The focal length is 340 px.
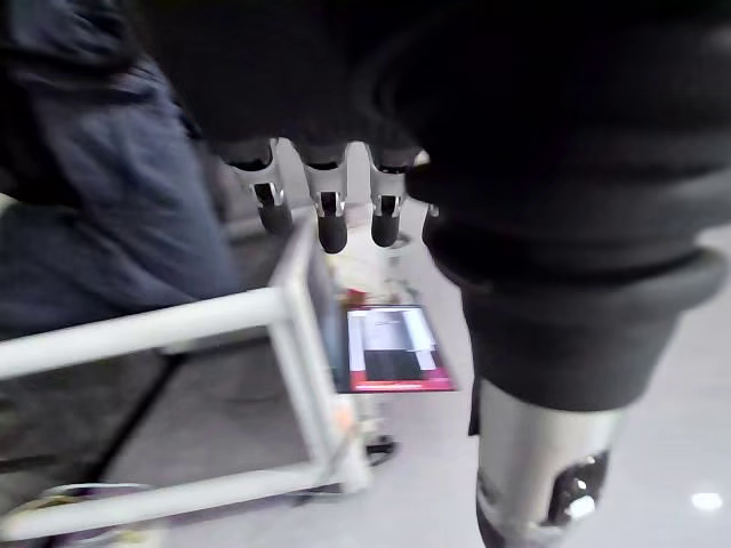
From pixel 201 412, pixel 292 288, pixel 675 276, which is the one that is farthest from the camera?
pixel 201 412

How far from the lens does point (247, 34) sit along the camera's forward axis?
7.2 cm

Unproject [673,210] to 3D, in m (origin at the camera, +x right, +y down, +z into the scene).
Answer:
(0.067, -0.017, 0.078)

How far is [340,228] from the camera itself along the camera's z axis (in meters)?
0.22

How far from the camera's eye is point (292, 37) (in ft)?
0.27

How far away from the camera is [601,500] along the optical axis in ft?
2.06

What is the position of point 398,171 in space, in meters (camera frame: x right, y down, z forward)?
(0.011, -0.059, 0.177)

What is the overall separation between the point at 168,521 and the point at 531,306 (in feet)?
3.02

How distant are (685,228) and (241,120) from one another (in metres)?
0.11

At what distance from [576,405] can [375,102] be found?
151 mm

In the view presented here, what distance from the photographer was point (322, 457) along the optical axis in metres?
0.67

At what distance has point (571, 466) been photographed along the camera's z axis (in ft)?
0.60

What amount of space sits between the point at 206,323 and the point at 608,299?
0.53 meters

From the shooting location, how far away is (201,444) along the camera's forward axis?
89.9cm

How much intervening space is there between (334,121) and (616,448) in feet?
2.91

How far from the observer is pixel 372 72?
0.08 meters

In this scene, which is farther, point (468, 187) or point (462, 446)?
point (462, 446)

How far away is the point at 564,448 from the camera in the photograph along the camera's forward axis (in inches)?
6.95

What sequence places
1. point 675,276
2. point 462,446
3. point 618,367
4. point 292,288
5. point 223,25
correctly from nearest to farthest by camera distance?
point 223,25 < point 675,276 < point 618,367 < point 292,288 < point 462,446

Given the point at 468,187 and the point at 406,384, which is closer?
the point at 468,187

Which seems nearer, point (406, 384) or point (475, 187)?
point (475, 187)

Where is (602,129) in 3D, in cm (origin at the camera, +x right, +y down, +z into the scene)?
(4.7, -3.2, 7.1)

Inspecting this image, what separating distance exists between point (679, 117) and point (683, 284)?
5.8cm
